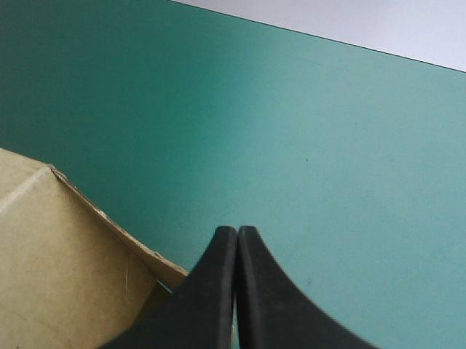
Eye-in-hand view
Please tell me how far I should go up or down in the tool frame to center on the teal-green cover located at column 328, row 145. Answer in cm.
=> It's 7.9 centimeters down.
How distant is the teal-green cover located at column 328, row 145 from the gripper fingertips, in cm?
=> 37.3 centimeters, roughly.
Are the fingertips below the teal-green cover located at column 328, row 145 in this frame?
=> Yes.
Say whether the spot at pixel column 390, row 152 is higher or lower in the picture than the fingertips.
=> The spot at pixel column 390, row 152 is higher in the picture.
